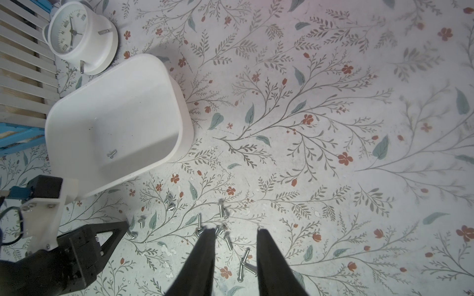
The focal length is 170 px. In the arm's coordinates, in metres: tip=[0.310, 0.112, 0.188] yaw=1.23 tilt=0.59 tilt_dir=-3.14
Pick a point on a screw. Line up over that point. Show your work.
Screw: at (131, 233)
Spot straight below the gripper: (260, 188)
Gap right in the image ≈ -0.240 m
Gap up in the image ≈ -0.088 m
Image right, in the arm's axes = (cos(yaw), sin(yaw)) = (cos(1.23), sin(1.23)) = (0.334, 0.942)
Image up, in the arm's axes = (-sin(yaw), cos(yaw)) = (-0.942, 0.334)
Move = gap right × image right + gap up × image up = -0.240 × (0.334, 0.942) + (-0.088) × (-0.942, 0.334) = (0.003, -0.255) m
Goal = tip + move = (0.310, 0.112) + (0.003, -0.255) = (0.313, -0.143) m
Length of the move = √(0.003² + (-0.255)²) = 0.255 m
Lined up before the move (within 0.02 m)? 0.255 ≥ 0.02, so no
